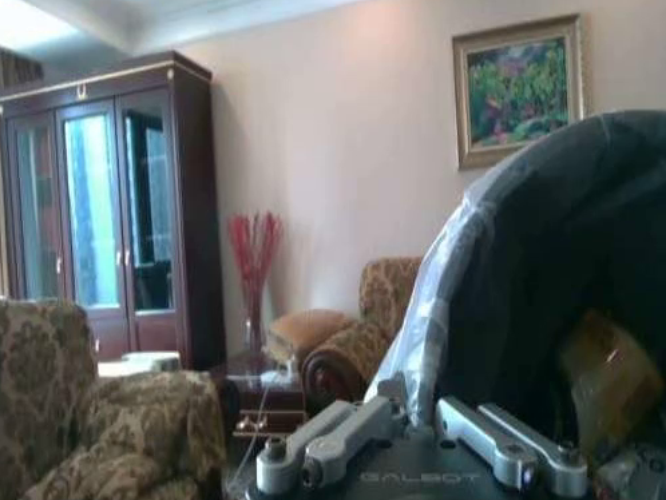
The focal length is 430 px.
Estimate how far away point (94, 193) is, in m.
3.07
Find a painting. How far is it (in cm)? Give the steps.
Pixel: (516, 84)
Edge pixels: (456, 96), (583, 88)
Span in pixels = √((583 − 456)² + (96 − 88)²) = 127 px
Actual span ≈ 77.4 cm
Depth = focal length × actual span / span in pixels = 430 × 77.4 / 127 = 262.1 cm
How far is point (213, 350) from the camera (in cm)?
310.6
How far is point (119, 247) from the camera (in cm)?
296.4
